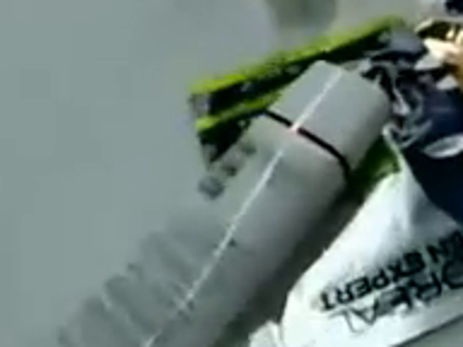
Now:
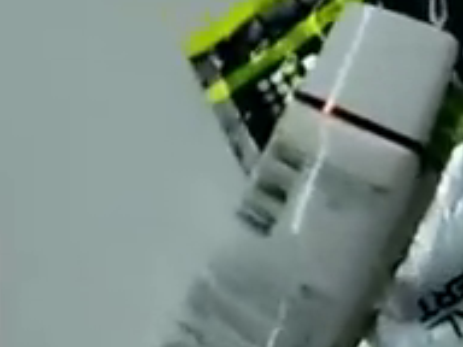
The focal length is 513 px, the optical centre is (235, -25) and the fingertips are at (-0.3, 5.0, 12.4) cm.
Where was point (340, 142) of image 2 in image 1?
[294, 148]
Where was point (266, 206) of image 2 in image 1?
[220, 178]
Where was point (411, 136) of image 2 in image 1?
[345, 158]
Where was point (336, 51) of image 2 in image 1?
[304, 90]
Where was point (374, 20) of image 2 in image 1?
[343, 77]
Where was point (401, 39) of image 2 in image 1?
[358, 91]
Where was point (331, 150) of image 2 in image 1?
[286, 152]
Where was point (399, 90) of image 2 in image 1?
[347, 123]
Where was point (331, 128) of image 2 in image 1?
[291, 139]
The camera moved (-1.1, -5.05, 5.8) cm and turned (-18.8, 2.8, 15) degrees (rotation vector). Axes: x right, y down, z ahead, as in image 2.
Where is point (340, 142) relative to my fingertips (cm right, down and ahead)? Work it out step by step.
Same point in image 1: (294, 148)
Lens distortion: significant, but it mostly cancels in the depth
Corrected for the turn = (294, 148) rotated by (18.8, -2.8, -15) degrees = (286, -42)
Shift in y = -42 - 142 = -184 px
Pixels from centre = -42 - (-25) = -17 px
Depth = (focal length · move down - pixels from centre · move ahead) / shift = (513 · (-5.05) - (-17) · 5.8) / (-184) = (-2590.65 - (-98.6)) / (-184) = -2492.05 / (-184) = 13.5 cm
Right of the camera ≈ 2.9 cm
Down from the camera ≈ 4.6 cm
Offset = (right, down, depth) - fingertips = (2.9, 4.6, 13.5) - (-0.3, 5.0, 12.4) = (3.2, -0.4, 1.1) cm
Between the fingers? maybe
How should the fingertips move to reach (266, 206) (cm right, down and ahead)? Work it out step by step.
Same point in image 1: (220, 178)
Lens distortion: significant, but it mostly cancels in the depth
Corrected for the turn = (220, 178) rotated by (18.8, -2.8, -15) degrees = (225, 2)
Shift in y = 2 - 206 = -204 px
Pixels from centre = 2 - (-25) = 27 px
Depth = (focal length · move down - pixels from centre · move ahead) / shift = (513 · (-5.05) - 27 · 5.8) / (-204) = (-2590.65 - 156.6) / (-204) = -2747.25 / (-204) = 13.5 cm
Right of the camera ≈ 0.9 cm
Down from the camera ≈ 6.6 cm
Offset = (right, down, depth) - fingertips = (0.9, 6.6, 13.5) - (-0.3, 5.0, 12.4) = (1.2, 1.6, 1.1) cm
Between the fingers? maybe
